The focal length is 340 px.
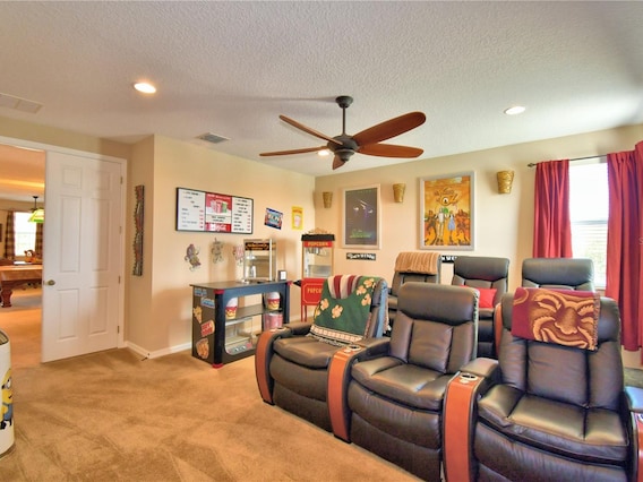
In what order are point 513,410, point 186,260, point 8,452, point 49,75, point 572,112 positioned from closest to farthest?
point 513,410 → point 8,452 → point 49,75 → point 572,112 → point 186,260

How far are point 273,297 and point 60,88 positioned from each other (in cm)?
301

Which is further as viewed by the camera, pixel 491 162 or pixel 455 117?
pixel 491 162

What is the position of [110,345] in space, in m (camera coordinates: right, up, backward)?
(-2.63, -1.30, -4.13)

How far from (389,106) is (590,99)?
5.59ft

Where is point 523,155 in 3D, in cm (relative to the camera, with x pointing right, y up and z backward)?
(251, 106, -420)

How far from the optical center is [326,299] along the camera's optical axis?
314cm

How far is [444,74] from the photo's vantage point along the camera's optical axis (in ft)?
8.25

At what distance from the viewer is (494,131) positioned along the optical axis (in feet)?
12.4

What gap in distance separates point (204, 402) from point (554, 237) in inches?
160

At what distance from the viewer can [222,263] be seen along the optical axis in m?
4.63

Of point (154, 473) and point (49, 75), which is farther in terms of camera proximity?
point (49, 75)

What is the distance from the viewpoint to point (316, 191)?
625 cm

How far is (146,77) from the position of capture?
99.8 inches

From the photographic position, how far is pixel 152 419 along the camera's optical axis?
255 centimetres

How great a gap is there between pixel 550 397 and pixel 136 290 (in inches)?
166

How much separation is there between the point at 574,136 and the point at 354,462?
4.13 metres

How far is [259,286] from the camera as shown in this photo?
163 inches

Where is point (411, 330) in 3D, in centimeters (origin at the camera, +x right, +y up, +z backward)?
(68, -68, -256)

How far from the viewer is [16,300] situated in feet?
24.3

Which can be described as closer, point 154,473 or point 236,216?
point 154,473

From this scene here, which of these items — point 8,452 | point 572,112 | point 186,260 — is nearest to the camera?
point 8,452

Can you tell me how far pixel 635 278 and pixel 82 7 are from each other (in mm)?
4995
